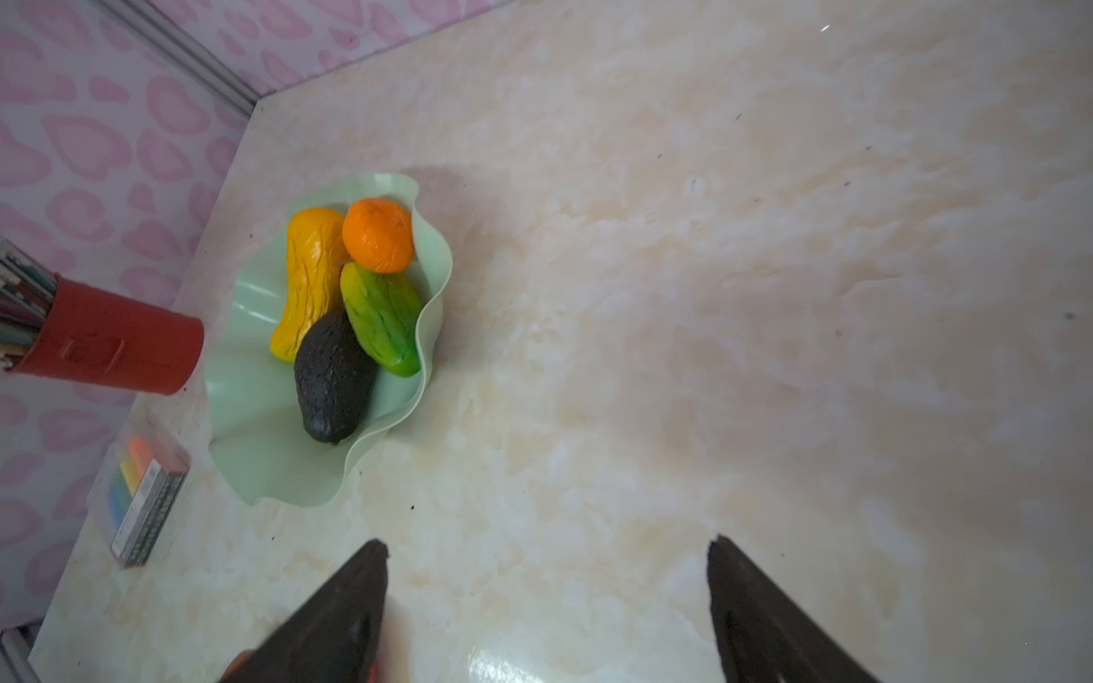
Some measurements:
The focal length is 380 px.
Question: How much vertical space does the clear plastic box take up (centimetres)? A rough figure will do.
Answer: 2

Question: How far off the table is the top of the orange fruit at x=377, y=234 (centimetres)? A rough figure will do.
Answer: 7

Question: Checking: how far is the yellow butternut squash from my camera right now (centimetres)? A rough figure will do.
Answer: 28

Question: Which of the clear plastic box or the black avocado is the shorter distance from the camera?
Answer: black avocado

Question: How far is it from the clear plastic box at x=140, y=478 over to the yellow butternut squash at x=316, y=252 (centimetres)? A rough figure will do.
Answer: 33

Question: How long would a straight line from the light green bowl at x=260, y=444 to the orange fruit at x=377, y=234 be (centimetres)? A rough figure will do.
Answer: 17

